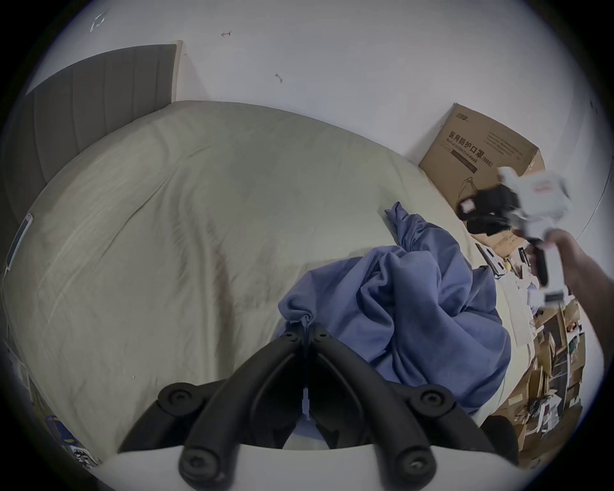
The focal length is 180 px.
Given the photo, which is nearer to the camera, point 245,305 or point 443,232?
point 245,305

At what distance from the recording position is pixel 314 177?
0.353m

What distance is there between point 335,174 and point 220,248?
307mm

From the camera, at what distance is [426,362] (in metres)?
0.135

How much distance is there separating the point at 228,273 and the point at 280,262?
2.38 inches

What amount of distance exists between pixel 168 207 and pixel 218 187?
0.281ft

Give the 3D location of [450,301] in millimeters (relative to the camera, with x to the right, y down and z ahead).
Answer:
(192, 74, 187)

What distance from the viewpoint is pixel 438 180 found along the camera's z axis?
75.9 centimetres

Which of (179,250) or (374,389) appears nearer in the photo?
(374,389)

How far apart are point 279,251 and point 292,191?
5.03 inches

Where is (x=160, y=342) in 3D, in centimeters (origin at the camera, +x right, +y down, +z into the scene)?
(-13.2, 8.7, 11.2)

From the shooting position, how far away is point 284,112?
0.705 metres

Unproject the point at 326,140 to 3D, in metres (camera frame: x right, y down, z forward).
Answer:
(0.067, -0.366, 0.555)

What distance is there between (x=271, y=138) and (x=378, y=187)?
31.1cm

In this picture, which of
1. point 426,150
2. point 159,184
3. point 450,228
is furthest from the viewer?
point 426,150

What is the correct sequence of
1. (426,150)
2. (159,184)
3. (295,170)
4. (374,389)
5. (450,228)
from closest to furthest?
(374,389) < (159,184) < (295,170) < (450,228) < (426,150)

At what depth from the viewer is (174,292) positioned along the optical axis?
5.71 inches

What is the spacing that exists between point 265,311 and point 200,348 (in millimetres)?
73

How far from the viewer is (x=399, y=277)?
0.592 feet

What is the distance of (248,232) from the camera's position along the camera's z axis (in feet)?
0.717

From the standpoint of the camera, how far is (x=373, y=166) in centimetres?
52.2
